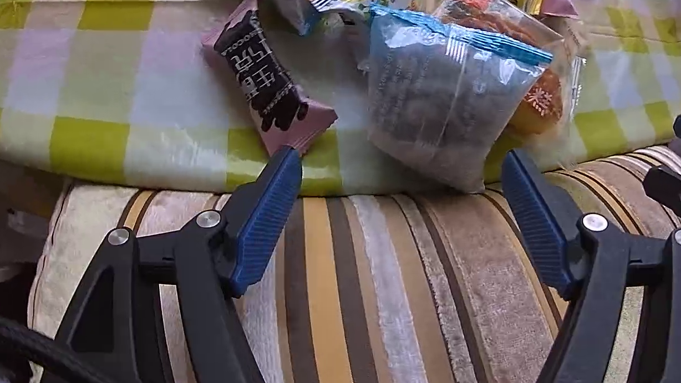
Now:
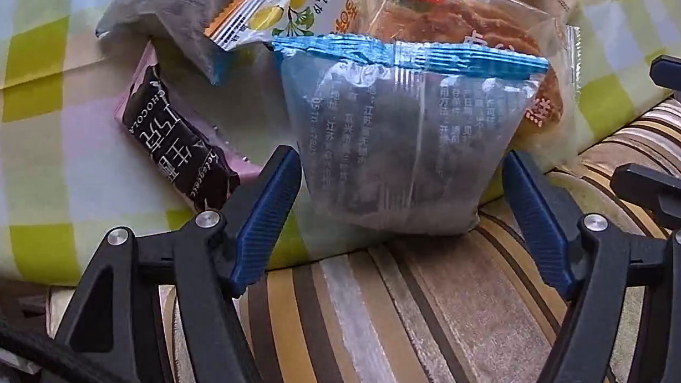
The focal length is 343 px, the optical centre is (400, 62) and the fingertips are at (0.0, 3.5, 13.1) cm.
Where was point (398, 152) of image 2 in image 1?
[441, 95]
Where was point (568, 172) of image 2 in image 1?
[565, 173]
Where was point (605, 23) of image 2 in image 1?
[612, 68]
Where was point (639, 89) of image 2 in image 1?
[634, 129]
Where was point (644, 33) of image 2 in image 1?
[647, 85]
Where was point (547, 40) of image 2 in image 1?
[558, 66]
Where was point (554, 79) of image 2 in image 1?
[558, 87]
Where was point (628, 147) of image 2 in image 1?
[621, 168]
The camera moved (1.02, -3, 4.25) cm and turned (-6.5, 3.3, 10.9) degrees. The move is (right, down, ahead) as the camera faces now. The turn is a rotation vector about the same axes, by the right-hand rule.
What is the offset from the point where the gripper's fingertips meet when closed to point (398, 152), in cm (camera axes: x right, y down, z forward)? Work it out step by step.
Same point in image 1: (441, 95)
Lens distortion: small
Without the rotation = (441, 95) rotated by (6.5, -3.3, -10.9) degrees = (423, 50)
Shift in y = 50 - 152 = -102 px
Pixels from centre = 50 - 62 = -12 px
Depth = (focal length · move down - pixels from centre · move ahead) / shift = (343 · (-3) - (-12) · 4.25) / (-102) = (-1029 - (-51)) / (-102) = -978 / (-102) = 9.6 cm
Right of the camera = (x - centre x) · depth / focal length = (398 - 400) · 9.6 / 343 = -0.1 cm
Down from the camera = (y - centre y) · depth / focal length = (152 - 62) · 9.6 / 343 = 2.5 cm
Offset = (right, down, depth) - fingertips = (-0.1, 2.5, 9.6) - (0.0, 3.5, 13.1) = (-0.1, -1.0, -3.5) cm
If I closed now, would that point be between the fingertips? maybe
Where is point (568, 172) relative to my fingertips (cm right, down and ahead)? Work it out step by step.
Same point in image 1: (565, 173)
Lens distortion: large, but it mostly cancels out here
Without the rotation = (565, 173) rotated by (6.5, -3.3, -10.9) degrees = (551, 100)
Shift in y = 100 - 172 = -72 px
Pixels from centre = 100 - 62 = 38 px
Depth = (focal length · move down - pixels from centre · move ahead) / shift = (343 · (-3) - 38 · 4.25) / (-72) = (-1029 - 161.5) / (-72) = -1190.5 / (-72) = 16.5 cm
Right of the camera ≈ 9.2 cm
Down from the camera ≈ 6.0 cm
Offset = (right, down, depth) - fingertips = (9.2, 6.0, 16.5) - (0.0, 3.5, 13.1) = (9.2, 2.5, 3.4) cm
If I closed now, would that point be between the fingertips? no
